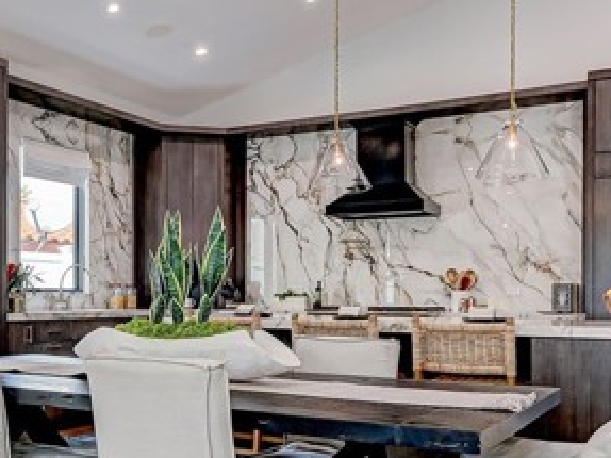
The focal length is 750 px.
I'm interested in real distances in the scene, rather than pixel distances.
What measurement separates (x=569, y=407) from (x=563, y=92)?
3.00 metres

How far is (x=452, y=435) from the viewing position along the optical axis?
1706mm

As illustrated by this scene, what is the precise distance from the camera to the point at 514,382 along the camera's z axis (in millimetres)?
3467

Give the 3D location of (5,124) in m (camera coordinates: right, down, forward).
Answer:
(-2.00, -0.69, 4.89)

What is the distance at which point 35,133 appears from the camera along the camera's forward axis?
228 inches

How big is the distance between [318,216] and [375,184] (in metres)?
0.75

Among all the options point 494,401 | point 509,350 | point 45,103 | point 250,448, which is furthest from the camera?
point 45,103

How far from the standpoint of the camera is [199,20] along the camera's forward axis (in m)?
5.91

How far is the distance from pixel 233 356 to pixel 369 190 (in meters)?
4.20

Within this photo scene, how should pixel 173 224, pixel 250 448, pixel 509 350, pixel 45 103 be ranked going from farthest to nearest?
pixel 45 103 → pixel 250 448 → pixel 509 350 → pixel 173 224

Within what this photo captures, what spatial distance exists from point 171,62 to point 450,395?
4851 millimetres

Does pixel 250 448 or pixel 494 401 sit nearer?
pixel 494 401

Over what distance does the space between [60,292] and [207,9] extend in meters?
2.50

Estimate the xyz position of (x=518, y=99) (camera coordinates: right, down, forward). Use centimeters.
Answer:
(159, -97, 608)

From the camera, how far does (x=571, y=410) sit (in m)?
3.61

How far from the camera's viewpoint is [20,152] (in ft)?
18.5

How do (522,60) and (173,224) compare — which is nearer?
(173,224)

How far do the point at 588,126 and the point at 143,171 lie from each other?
144 inches

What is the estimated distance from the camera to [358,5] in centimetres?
632

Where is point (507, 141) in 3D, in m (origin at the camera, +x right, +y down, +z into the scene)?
(0.92, -0.39, 3.68)

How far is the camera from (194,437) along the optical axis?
5.75ft

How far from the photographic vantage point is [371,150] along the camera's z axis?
6463 millimetres

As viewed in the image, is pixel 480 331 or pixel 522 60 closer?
pixel 480 331
